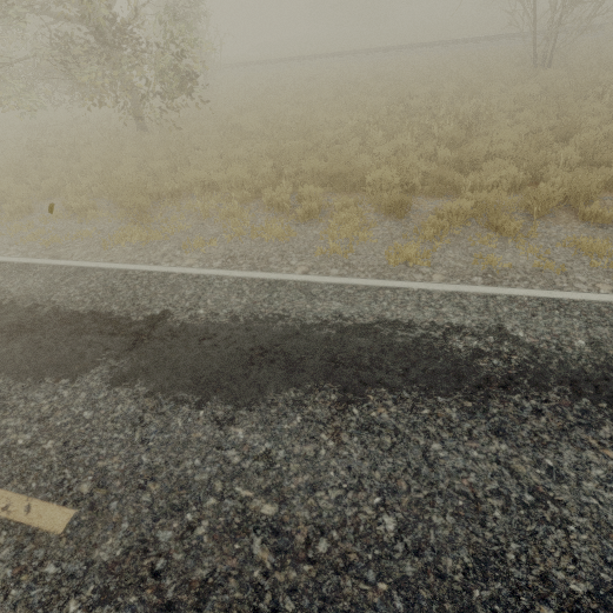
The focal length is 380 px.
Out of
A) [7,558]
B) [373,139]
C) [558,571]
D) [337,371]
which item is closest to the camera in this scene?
[558,571]

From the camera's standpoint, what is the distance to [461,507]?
111 inches

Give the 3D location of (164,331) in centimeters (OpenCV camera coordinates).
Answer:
(-179, 30, 467)

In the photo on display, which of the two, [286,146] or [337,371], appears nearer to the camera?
[337,371]

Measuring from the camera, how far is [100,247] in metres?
7.15

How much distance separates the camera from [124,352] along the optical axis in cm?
440

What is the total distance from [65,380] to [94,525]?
1815 millimetres

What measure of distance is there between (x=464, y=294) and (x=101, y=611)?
4.60m

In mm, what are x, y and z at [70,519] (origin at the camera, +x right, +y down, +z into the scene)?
(-1837, 1643, 2930)

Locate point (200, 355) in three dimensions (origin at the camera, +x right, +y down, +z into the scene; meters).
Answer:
(-1.21, 0.55, 4.26)

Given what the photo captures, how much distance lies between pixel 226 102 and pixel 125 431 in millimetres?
17477

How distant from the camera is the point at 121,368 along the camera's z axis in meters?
4.18

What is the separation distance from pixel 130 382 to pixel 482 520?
342 cm

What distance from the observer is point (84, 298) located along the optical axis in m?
5.43

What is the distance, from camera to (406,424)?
3.38m

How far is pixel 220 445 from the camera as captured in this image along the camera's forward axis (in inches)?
132

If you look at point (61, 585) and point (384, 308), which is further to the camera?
point (384, 308)

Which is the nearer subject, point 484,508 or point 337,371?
point 484,508

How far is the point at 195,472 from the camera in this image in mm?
3163

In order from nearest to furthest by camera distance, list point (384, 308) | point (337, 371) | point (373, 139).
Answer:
point (337, 371) < point (384, 308) < point (373, 139)

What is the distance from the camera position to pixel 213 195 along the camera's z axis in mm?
8916

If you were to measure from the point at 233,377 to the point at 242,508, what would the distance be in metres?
1.35

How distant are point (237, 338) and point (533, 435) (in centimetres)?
303
